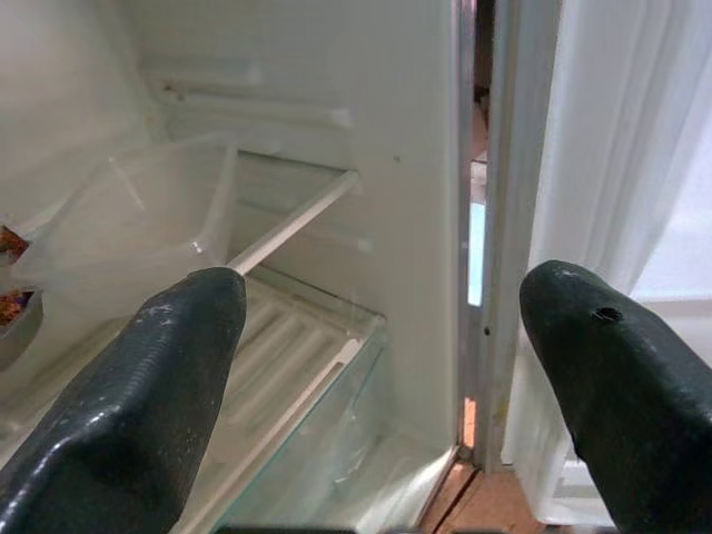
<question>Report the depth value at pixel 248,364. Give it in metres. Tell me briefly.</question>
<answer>The camera sees pixel 248,364 at a depth of 0.453 m.</answer>
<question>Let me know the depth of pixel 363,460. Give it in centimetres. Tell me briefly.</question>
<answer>Pixel 363,460 has a depth from the camera of 58.9 cm.</answer>
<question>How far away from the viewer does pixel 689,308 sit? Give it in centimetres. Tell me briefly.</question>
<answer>The range from the camera to pixel 689,308 is 28.5 cm.</answer>
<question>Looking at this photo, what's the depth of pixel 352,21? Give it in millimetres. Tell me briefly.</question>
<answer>Pixel 352,21 lies at roughly 303 mm from the camera.</answer>
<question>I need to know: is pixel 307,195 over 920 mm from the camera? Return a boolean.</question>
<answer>false</answer>
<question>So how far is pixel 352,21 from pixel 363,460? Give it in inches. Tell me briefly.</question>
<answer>The direct distance between pixel 352,21 and pixel 363,460 works out to 19.8 in.</answer>
